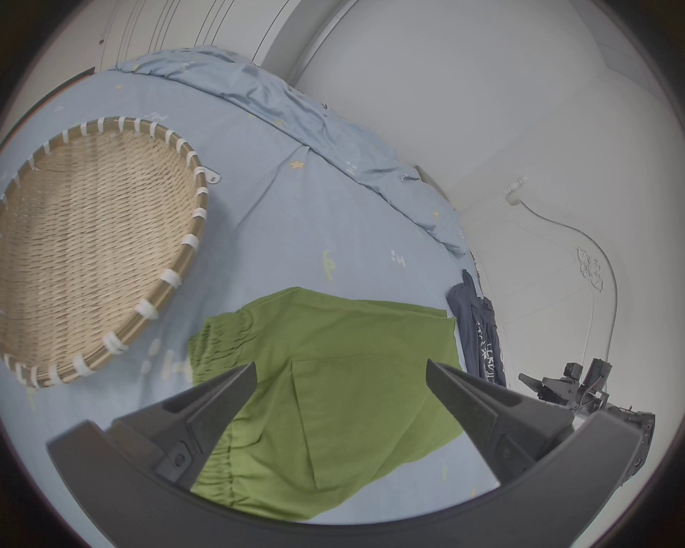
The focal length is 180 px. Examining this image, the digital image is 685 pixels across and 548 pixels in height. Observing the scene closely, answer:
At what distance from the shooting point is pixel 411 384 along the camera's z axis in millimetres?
221

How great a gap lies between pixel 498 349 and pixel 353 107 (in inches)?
65.49

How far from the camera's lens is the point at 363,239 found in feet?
1.210

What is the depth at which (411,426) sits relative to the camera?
0.626 feet

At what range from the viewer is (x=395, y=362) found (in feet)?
0.798

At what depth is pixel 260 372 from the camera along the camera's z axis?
0.147 m

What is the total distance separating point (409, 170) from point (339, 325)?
2.202 ft

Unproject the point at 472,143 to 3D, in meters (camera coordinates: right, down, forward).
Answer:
(1.053, -1.063, 1.106)

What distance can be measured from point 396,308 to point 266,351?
0.236 metres

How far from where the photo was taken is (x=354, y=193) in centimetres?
43.9

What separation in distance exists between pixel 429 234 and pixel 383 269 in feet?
1.322

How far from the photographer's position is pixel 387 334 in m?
0.263

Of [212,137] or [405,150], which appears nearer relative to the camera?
[212,137]

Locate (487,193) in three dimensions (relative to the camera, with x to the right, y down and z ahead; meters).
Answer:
(1.074, -0.600, 1.081)

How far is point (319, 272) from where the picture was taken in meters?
0.266

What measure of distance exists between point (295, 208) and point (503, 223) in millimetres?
1209

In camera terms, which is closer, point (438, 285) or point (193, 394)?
point (193, 394)

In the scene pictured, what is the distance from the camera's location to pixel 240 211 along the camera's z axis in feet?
0.750

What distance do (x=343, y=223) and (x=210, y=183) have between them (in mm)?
239

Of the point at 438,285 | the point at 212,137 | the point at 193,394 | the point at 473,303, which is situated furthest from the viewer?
the point at 473,303

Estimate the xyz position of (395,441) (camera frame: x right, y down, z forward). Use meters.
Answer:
(0.062, 0.193, 0.164)

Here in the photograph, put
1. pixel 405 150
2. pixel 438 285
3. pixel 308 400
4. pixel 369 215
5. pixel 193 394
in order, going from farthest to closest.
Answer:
pixel 405 150 → pixel 438 285 → pixel 369 215 → pixel 308 400 → pixel 193 394

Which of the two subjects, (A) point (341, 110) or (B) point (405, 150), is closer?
(A) point (341, 110)
